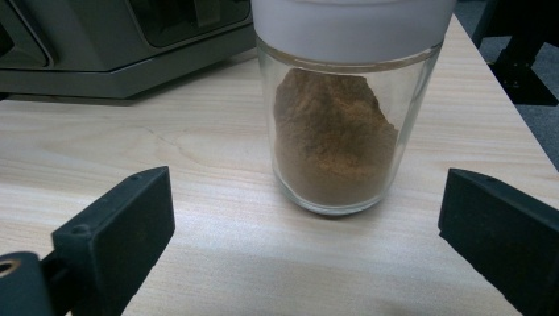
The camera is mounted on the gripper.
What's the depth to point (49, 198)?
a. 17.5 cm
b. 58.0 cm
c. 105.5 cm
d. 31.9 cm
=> a.
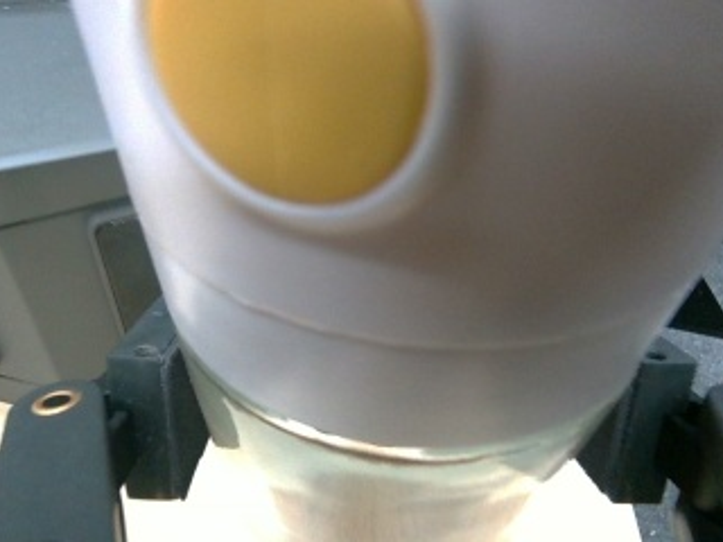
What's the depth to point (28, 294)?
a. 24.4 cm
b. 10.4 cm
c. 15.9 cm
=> c.
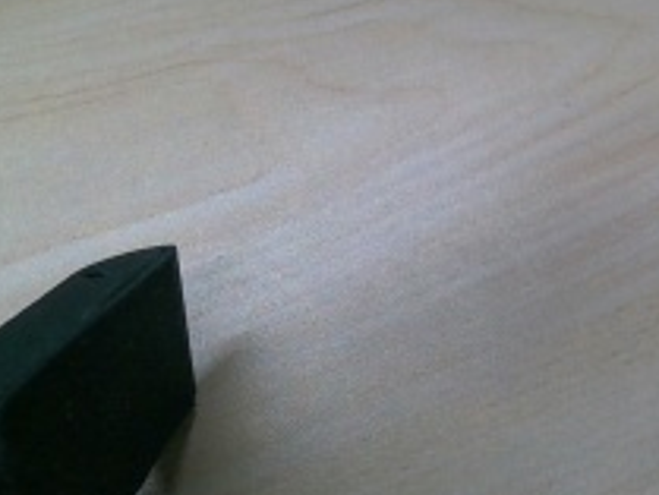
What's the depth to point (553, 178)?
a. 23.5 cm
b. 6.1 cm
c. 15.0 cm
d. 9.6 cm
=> c.
